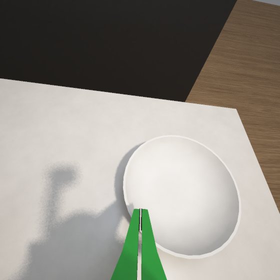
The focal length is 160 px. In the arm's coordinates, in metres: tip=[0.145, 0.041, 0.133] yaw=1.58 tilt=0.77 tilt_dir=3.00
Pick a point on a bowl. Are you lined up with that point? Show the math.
Bowl: pixel (183, 195)
Going straight down, the gripper lands at: (136, 215)
Error right in the image ≈ 0.076 m
Error up in the image ≈ 0.035 m
Image right, in the arm's axes = (cos(yaw), sin(yaw)) = (cos(1.58), sin(1.58)) = (-0.009, 1.000)
Image up, in the arm's axes = (-sin(yaw), cos(yaw)) = (-1.000, -0.009)
Move = error right · image right + error up · image up = 0.076 · (-0.009, 1.000) + 0.035 · (-1.000, -0.009) = (-0.036, 0.076) m
Target = tip + move = (0.145, 0.041) + (-0.036, 0.076) = (0.109, 0.117) m
Length of the move = √((-0.036)² + 0.076²) = 0.084 m
Lined up (within 0.02 m)? 0.084 ≥ 0.02, so no
